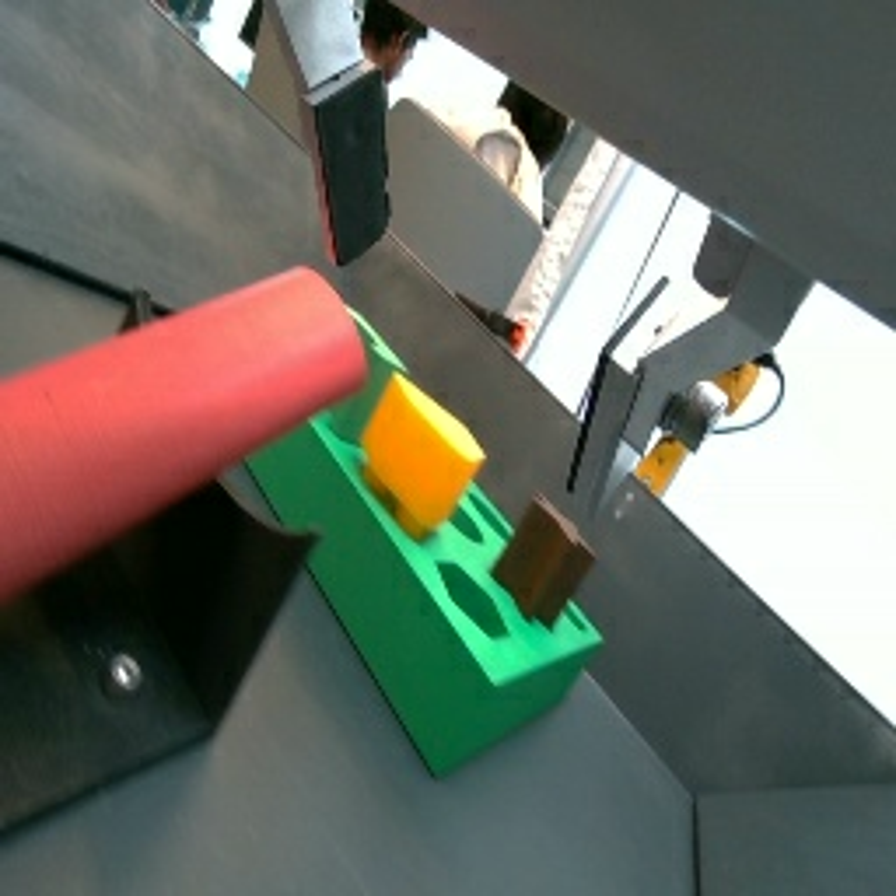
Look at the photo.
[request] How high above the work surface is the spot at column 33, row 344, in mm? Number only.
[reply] 0
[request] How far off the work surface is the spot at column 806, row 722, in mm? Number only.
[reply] 104
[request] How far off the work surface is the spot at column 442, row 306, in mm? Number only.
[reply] 129
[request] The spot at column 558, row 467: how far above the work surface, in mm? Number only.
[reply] 101
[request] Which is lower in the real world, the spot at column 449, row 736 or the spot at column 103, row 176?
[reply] spot at column 449, row 736
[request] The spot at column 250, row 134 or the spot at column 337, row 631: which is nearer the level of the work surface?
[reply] spot at column 337, row 631
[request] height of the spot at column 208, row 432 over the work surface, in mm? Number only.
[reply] 77
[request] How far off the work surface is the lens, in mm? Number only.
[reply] 154
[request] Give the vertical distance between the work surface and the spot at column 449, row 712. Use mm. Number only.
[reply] 25
